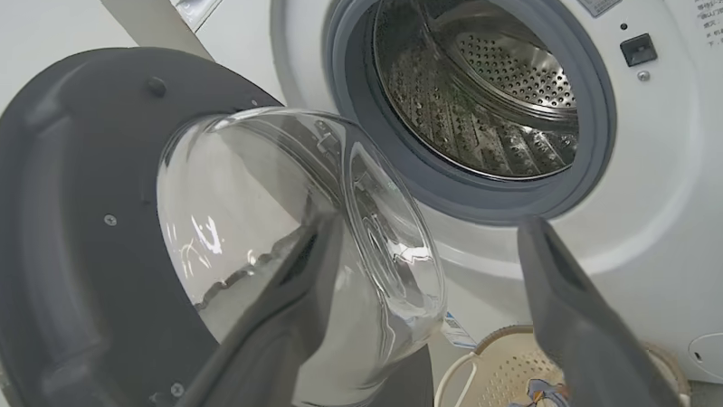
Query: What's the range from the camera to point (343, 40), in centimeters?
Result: ~47 centimeters
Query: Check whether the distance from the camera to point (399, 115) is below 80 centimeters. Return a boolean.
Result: true
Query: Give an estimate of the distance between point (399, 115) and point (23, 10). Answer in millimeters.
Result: ~1624 millimeters
